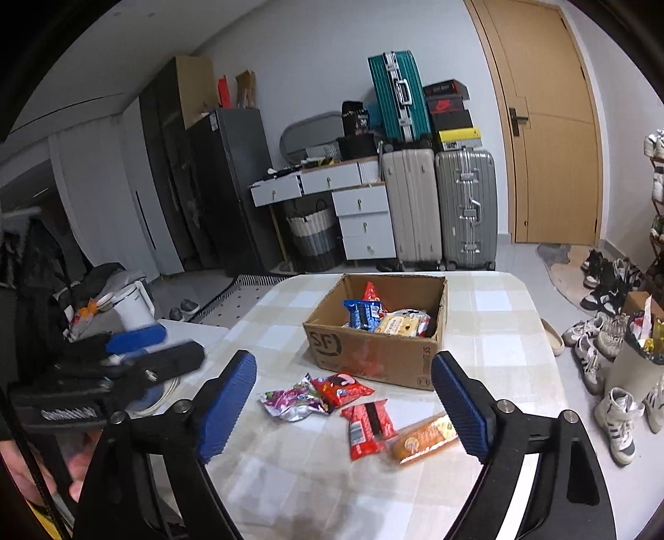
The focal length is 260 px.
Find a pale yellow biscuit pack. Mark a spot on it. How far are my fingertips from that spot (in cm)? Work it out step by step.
Where the fingertips would meet: at (346, 358), depth: about 12.9 cm
Pale yellow biscuit pack: at (399, 324), depth: about 35.6 cm
Forward = object depth - fingertip depth = 35.6 - 12.9 = 22.7 cm
Right of the fingertips: about 7.7 cm
Down from the fingertips: about 1.6 cm
Total distance = sqrt(forward^2 + right^2 + down^2) = sqrt(22.7^2 + 7.7^2 + 1.6^2) = 24.0 cm
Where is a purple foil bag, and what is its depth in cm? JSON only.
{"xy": [291, 401], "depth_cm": 31.9}
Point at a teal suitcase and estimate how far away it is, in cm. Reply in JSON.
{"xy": [396, 98], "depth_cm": 113.8}
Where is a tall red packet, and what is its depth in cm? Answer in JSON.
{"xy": [372, 291], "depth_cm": 44.8}
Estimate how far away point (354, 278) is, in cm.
47.5
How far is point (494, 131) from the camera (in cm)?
136.3
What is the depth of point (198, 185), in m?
1.814
